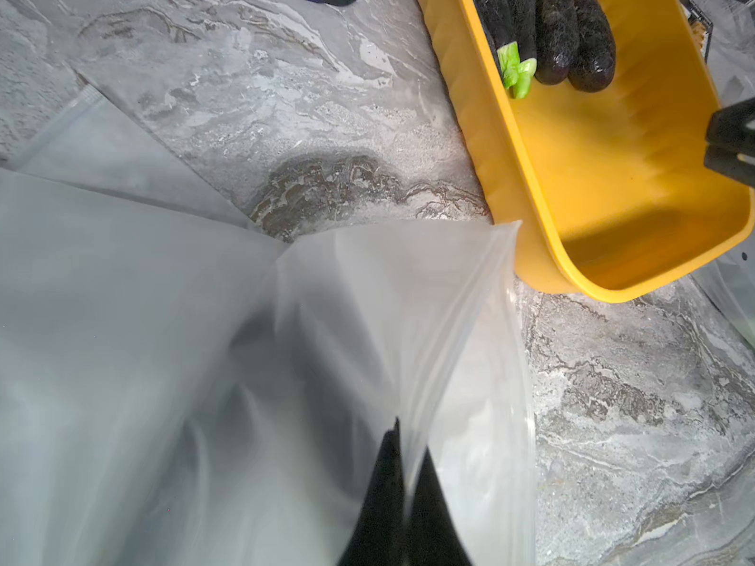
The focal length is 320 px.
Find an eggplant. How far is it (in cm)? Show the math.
Location: (558, 24)
Edge pixels: (536, 42), (579, 42)
Apparent span = 579 - 536 = 43 px
True span ≈ 3.9 cm
Distance = focal length · true span / apparent span = 320 · 3.9 / 43 = 29.0 cm
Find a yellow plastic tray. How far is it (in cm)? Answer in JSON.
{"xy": [590, 167], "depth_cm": 32.1}
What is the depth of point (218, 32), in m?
0.222
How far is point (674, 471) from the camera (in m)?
0.289
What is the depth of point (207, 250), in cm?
19.6
